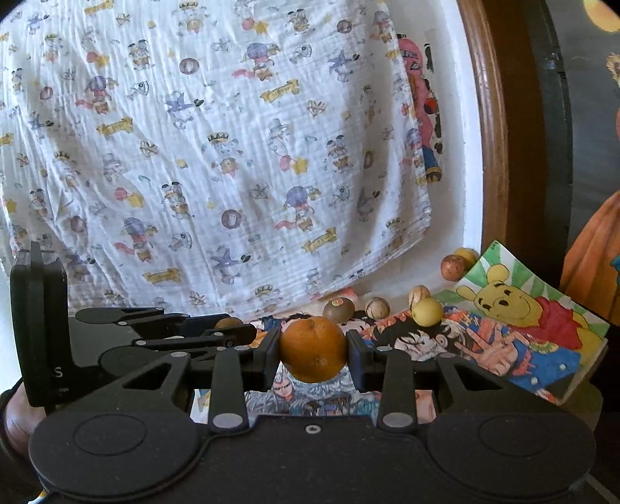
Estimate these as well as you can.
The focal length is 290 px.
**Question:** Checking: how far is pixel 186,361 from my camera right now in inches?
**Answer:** 3.4

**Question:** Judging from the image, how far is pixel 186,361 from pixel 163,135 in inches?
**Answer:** 18.5

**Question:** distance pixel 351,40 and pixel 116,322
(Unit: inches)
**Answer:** 23.1

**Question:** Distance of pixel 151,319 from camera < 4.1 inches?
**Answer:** nope

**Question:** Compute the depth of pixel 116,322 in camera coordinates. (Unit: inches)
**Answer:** 7.4

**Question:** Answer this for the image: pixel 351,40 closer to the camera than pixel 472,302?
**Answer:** yep

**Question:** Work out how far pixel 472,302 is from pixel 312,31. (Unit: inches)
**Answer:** 25.7

